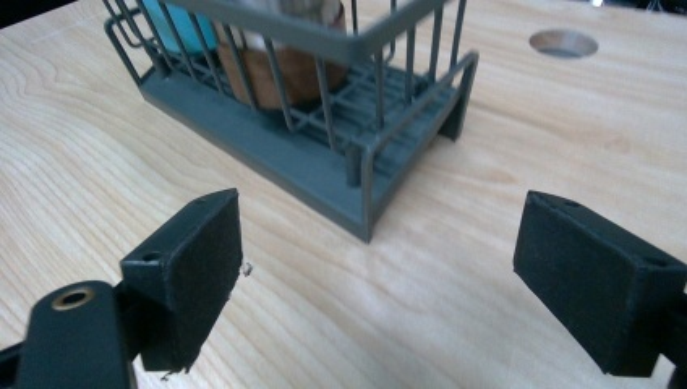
What is the true 3D distance from the rack @ (324, 162) to the spot at pixel (449, 136)?
Approximately 8.3 centimeters.
How much extra distance from the camera does the spot at pixel (86, 174) have compared with the rack @ (324, 162)?
4.2 centimeters more distance.
Along the viewing direction, how far away is the spot at pixel (213, 88)?
Approximately 24.4 centimeters.
